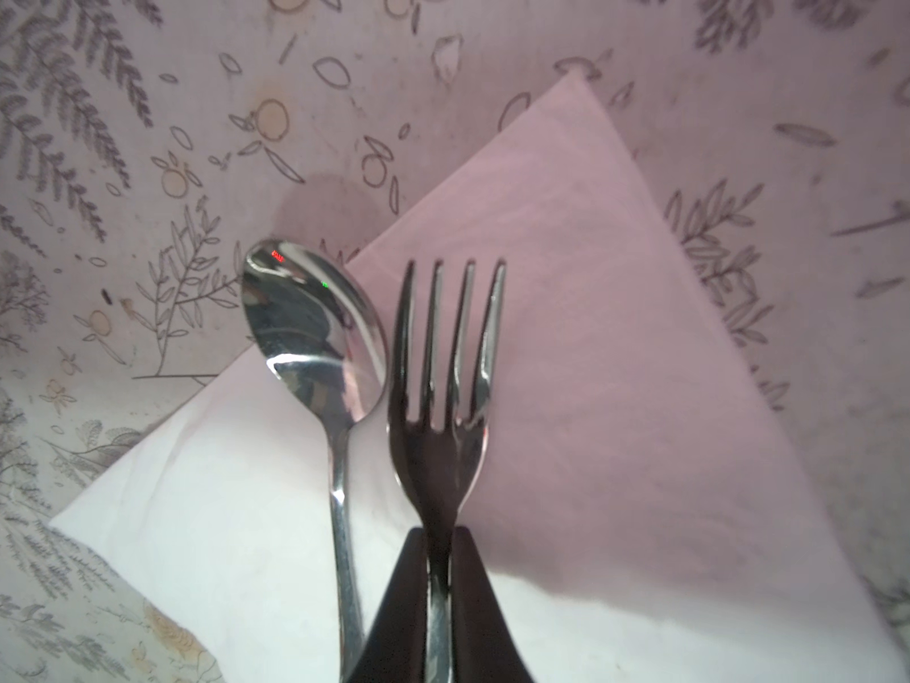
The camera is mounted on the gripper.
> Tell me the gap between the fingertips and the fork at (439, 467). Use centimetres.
2.3 cm.
